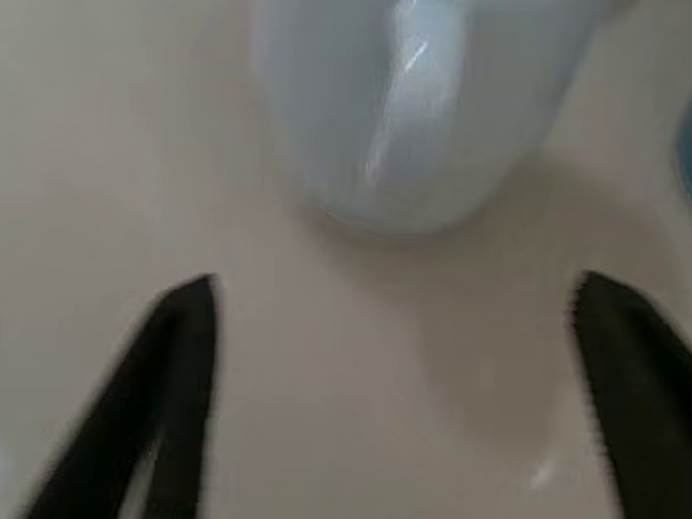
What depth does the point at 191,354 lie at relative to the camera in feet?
0.377

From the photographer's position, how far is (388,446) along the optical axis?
187mm

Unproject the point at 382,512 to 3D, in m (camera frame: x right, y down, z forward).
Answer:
(0.007, 0.052, 0.175)

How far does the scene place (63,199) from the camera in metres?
0.229

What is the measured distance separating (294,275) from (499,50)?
77mm

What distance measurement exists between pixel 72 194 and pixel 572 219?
136mm

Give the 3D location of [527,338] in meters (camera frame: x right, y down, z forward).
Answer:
(0.044, 0.019, 0.213)

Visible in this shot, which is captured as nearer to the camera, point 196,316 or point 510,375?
point 196,316

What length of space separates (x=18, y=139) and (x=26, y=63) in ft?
0.118

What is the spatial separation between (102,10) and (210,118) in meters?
0.066

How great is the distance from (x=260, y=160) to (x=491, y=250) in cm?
7.0

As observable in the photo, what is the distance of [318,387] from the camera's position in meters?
0.196

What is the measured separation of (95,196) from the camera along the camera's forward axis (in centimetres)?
23.1

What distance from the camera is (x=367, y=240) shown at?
22.9cm

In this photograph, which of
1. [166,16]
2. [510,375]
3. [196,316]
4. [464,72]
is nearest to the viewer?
[196,316]

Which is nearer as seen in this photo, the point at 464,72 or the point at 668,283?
the point at 464,72

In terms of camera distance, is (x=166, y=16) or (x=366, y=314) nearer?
(x=366, y=314)

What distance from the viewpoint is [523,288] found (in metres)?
0.225

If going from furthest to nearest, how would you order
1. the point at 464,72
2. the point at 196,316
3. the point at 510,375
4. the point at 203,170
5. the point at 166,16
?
1. the point at 166,16
2. the point at 203,170
3. the point at 510,375
4. the point at 464,72
5. the point at 196,316

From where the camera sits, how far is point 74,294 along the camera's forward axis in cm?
20.7

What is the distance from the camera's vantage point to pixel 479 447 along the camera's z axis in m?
0.189

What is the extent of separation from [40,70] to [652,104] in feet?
0.631

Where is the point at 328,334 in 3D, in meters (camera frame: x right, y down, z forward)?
(-0.004, 0.018, 0.207)
